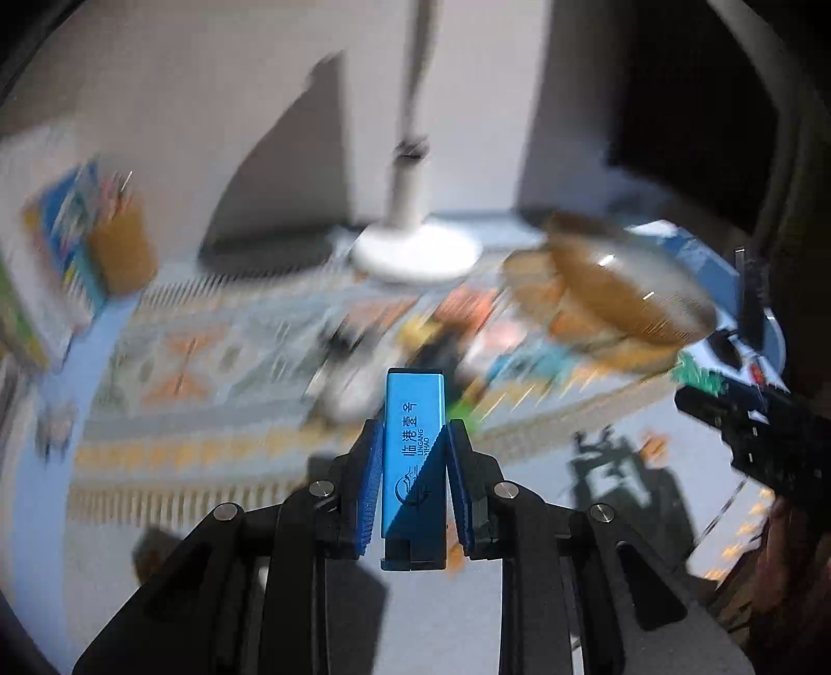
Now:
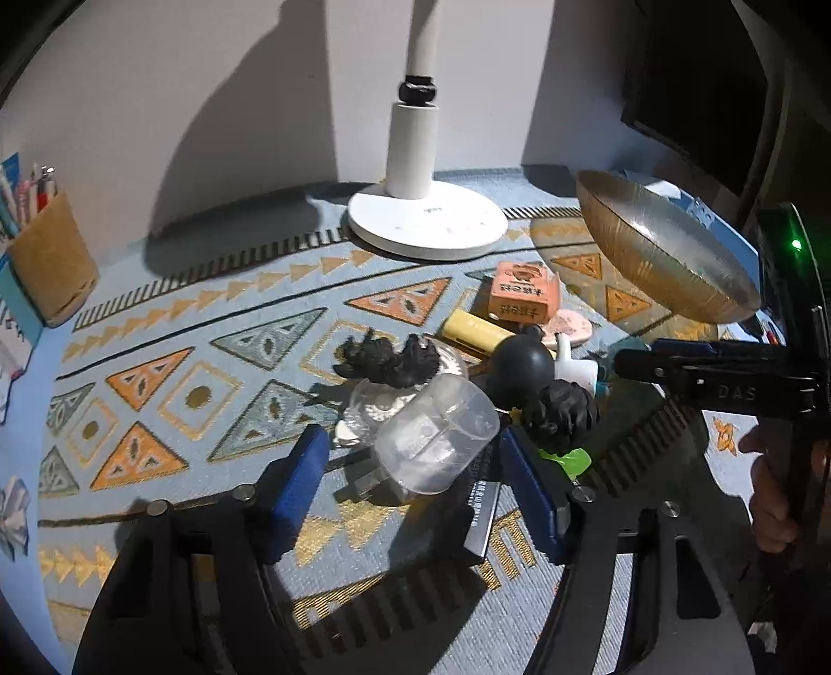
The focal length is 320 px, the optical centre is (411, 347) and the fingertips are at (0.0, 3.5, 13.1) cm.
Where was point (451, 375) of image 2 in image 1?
[393, 359]
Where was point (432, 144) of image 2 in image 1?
[422, 191]
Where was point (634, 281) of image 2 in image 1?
[590, 307]
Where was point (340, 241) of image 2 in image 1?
[348, 264]
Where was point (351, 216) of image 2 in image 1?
[357, 247]
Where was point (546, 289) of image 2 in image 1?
[482, 307]
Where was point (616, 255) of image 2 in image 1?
[574, 286]
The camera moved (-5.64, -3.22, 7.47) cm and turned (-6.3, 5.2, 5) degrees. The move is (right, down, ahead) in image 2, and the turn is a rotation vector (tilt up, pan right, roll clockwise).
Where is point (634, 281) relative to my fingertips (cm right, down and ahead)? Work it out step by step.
Match in image 1: (590, 307)
Lens distortion: too large to triangulate
Estimated depth ≈ 24.2 cm
Right of the camera ≈ 20.9 cm
Down from the camera ≈ -6.1 cm
From the fingertips = (right, down, depth) - fingertips = (20.9, -6.1, 24.2) - (0.0, 3.5, 13.1) = (20.9, -9.6, 11.1) cm
Between the fingers? no
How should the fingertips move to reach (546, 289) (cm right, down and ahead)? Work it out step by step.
Match in image 1: (482, 307)
Lens distortion: too large to triangulate
Estimated depth ≈ 20.2 cm
Right of the camera ≈ 9.1 cm
Down from the camera ≈ -3.9 cm
From the fingertips = (right, down, depth) - fingertips = (9.1, -3.9, 20.2) - (0.0, 3.5, 13.1) = (9.1, -7.4, 7.1) cm
Between the fingers? no
